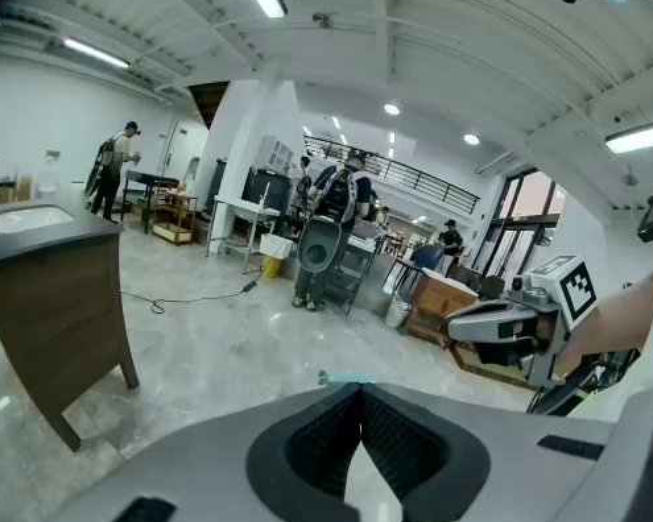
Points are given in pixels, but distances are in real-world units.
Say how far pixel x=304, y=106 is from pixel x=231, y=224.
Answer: roughly 3260 millimetres
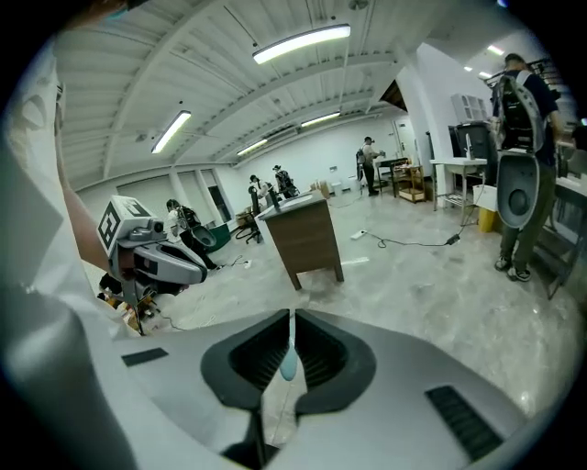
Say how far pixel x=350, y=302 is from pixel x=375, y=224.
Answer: roughly 1421 millimetres
